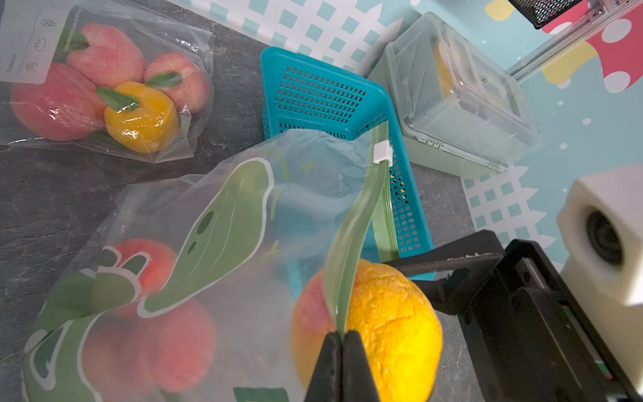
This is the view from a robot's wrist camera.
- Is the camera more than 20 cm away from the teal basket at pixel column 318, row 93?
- Yes.
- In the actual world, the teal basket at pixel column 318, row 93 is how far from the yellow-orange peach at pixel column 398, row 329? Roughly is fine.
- 43 cm.
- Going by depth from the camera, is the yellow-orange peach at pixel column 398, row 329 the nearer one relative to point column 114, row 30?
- Yes.
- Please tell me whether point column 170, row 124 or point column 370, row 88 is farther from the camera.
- Point column 370, row 88.
